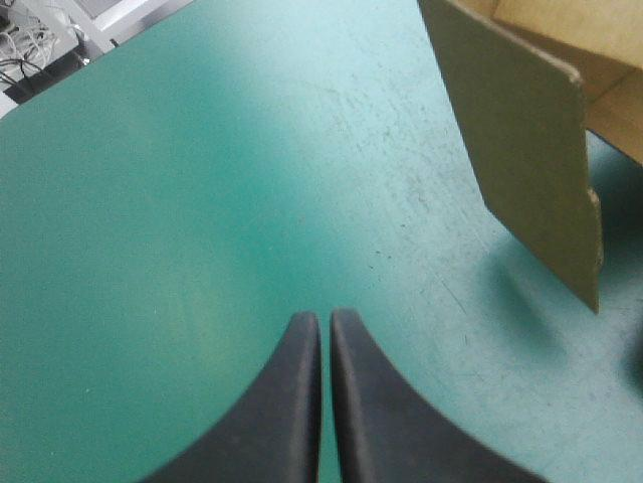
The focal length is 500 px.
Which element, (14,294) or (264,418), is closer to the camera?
(264,418)

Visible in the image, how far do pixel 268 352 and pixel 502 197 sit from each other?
0.684ft

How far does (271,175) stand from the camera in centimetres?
46.6

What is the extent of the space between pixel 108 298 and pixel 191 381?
126mm

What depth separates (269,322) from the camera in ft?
1.313

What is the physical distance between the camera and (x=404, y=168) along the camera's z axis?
0.425 metres

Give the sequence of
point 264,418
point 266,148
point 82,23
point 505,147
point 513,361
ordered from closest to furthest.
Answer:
point 264,418 → point 505,147 → point 513,361 → point 266,148 → point 82,23

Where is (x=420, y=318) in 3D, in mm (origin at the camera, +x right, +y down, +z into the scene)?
(75, 74, 364)

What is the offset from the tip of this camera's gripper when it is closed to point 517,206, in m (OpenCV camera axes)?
(0.123, -0.038, 0.191)

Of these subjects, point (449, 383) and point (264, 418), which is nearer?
point (264, 418)

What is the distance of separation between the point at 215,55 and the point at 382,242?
311mm

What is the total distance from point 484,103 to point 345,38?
29.8 centimetres

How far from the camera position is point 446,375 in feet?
1.121

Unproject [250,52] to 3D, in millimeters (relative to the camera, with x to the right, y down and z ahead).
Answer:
(-74, -181, 550)

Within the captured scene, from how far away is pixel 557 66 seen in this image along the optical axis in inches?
6.89

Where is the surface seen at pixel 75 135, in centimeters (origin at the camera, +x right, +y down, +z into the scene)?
(-28.0, -9.4, 58.1)

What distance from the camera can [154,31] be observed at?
0.622 meters

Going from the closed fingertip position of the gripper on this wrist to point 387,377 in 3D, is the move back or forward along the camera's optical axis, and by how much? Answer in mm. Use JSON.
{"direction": "back", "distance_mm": 35}

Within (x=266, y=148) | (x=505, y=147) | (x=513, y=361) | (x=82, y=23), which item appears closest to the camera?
(x=505, y=147)

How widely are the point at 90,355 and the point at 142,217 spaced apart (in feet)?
0.441

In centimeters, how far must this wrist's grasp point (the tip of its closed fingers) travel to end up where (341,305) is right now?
27.1

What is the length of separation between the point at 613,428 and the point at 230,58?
482 millimetres

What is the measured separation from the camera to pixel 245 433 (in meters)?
0.070

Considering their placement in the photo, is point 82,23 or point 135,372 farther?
point 82,23

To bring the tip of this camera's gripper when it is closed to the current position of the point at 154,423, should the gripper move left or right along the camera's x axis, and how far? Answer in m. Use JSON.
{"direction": "left", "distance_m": 0.129}

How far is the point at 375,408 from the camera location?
76mm

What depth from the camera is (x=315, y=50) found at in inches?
20.51
